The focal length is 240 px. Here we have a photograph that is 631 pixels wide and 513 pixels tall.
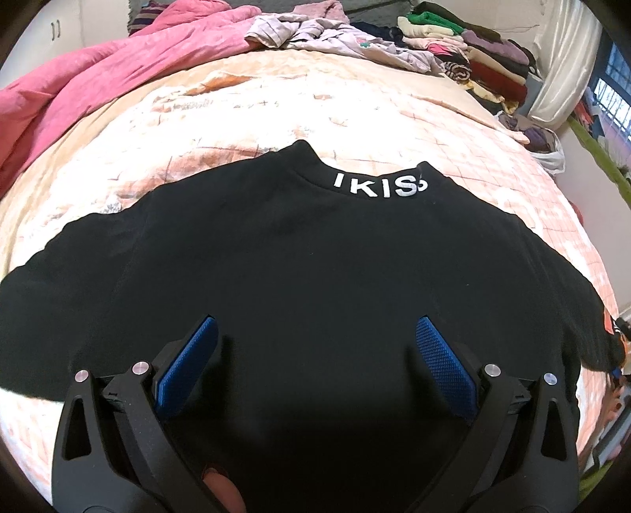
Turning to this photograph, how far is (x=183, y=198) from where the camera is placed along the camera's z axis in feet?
0.51

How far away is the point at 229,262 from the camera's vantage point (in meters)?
0.14

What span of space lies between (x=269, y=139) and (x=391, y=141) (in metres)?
0.15

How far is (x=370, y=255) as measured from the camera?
154mm

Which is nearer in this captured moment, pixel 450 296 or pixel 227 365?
pixel 227 365

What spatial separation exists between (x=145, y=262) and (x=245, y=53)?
0.75 metres

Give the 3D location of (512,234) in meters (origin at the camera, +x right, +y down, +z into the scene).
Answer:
(0.198, -0.017, 0.183)

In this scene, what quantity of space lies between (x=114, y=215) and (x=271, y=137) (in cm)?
16.4

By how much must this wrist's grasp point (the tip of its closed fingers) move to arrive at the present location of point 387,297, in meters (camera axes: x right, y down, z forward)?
(0.043, -0.008, 0.006)

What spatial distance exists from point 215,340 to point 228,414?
0.04m

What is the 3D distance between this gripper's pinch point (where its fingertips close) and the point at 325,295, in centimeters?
1.2

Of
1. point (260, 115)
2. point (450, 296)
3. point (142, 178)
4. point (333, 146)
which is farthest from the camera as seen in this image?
point (260, 115)

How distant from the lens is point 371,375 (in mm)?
111

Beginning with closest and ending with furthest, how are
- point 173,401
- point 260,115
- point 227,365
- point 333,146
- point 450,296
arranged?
1. point 173,401
2. point 227,365
3. point 450,296
4. point 333,146
5. point 260,115

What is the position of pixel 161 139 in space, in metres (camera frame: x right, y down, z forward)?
(-0.186, -0.136, 0.229)

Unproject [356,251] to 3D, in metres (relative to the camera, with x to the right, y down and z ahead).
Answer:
(0.027, 0.000, 0.154)

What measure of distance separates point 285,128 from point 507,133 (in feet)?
1.97

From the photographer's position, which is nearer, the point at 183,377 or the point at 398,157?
the point at 183,377

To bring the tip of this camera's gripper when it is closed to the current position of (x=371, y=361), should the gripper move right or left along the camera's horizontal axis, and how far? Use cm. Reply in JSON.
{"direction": "right", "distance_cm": 2.9}

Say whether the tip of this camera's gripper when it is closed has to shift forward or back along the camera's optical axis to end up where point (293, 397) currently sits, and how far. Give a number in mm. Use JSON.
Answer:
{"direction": "back", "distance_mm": 28}

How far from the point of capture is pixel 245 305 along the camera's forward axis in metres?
0.12

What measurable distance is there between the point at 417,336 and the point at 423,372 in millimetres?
24

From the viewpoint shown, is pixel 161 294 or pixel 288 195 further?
pixel 288 195

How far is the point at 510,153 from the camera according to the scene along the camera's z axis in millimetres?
361

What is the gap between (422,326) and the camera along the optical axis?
4.34 inches

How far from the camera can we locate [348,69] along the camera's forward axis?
1.546 feet

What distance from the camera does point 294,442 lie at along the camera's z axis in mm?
90
